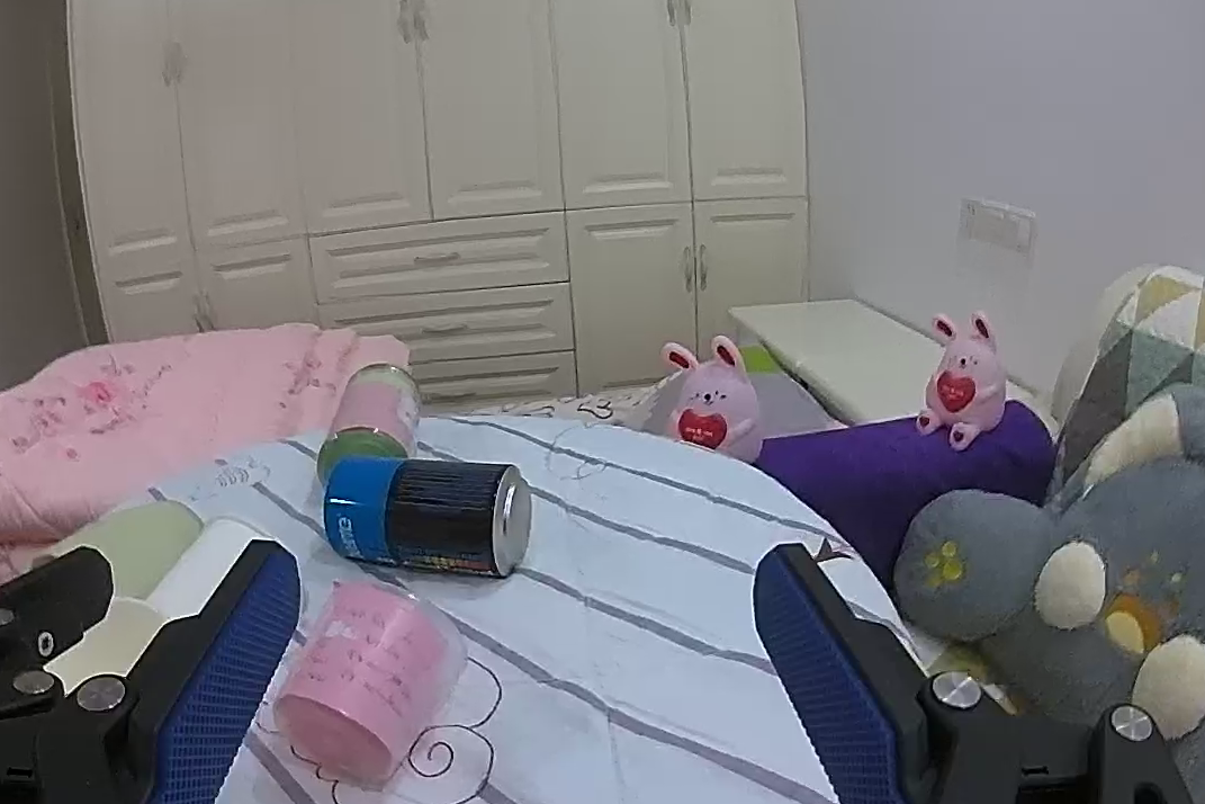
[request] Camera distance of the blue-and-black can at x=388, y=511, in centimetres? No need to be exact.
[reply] The distance from the camera to the blue-and-black can at x=388, y=511 is 38 centimetres.
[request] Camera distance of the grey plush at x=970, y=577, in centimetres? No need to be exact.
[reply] The distance from the camera to the grey plush at x=970, y=577 is 62 centimetres.
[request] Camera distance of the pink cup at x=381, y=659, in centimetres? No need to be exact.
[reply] The distance from the camera to the pink cup at x=381, y=659 is 25 centimetres.
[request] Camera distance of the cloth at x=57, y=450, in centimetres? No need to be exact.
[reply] The distance from the camera to the cloth at x=57, y=450 is 93 centimetres.
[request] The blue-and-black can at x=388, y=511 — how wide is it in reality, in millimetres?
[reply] The real-world width of the blue-and-black can at x=388, y=511 is close to 62 millimetres.
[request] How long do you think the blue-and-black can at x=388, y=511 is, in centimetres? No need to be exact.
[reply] Based on the photo, the length of the blue-and-black can at x=388, y=511 is estimated at 12 centimetres.
